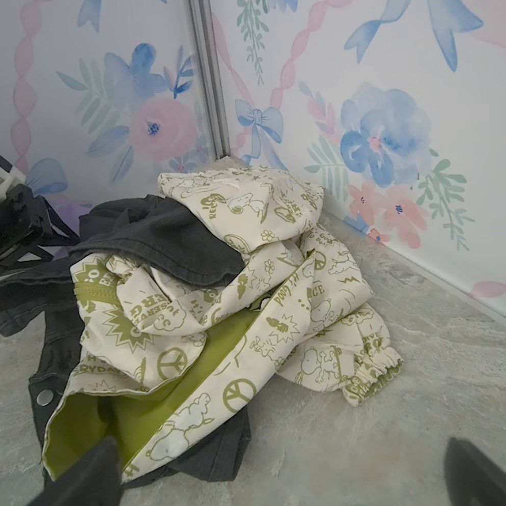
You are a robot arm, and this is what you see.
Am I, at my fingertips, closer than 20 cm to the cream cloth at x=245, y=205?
nope
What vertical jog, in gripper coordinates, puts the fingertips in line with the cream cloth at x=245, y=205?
3.4 cm down
